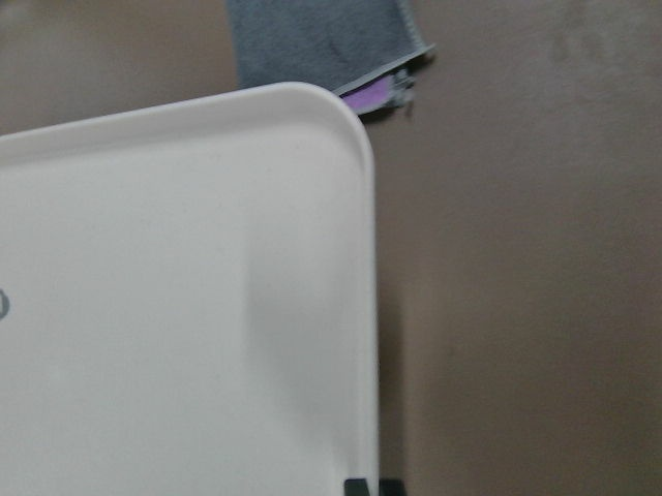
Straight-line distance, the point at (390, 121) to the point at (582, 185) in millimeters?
about 114 millimeters
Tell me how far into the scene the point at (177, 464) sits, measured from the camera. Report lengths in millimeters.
about 199 millimeters
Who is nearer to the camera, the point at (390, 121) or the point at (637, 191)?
the point at (637, 191)
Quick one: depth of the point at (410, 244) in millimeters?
about 286 millimeters
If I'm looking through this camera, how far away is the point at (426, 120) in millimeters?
about 285 millimeters
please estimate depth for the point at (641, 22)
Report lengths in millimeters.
about 244 millimeters
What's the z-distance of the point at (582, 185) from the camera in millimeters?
about 252 millimeters
